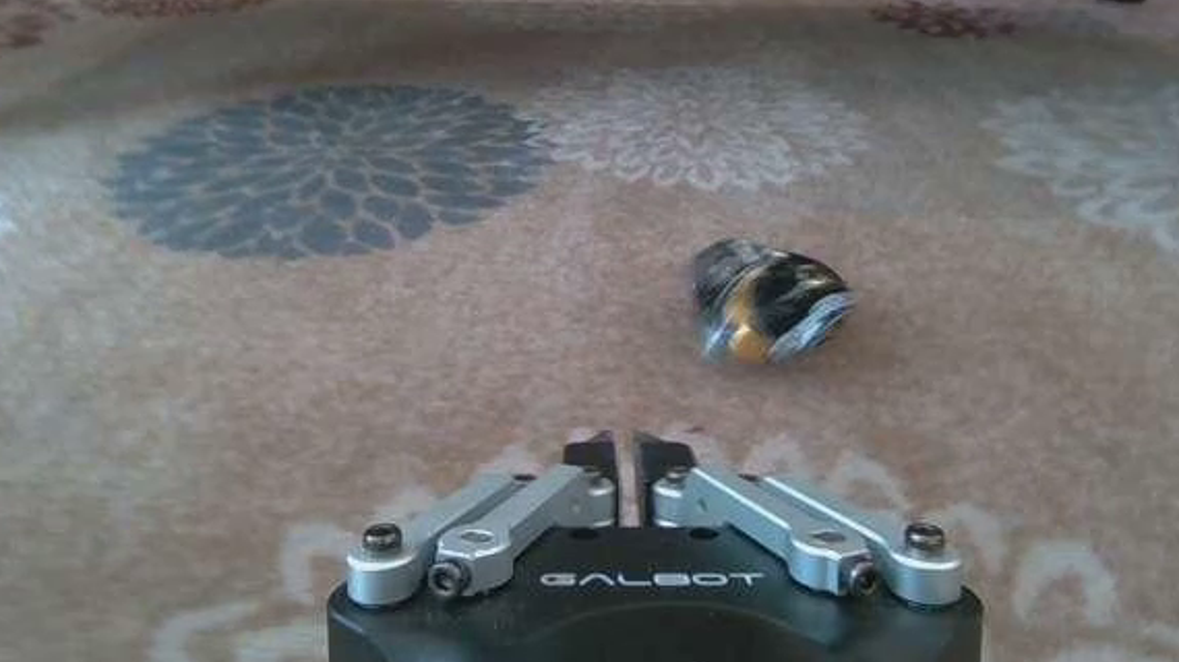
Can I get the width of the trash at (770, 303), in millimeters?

85mm

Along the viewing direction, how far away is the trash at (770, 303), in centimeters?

44.2cm

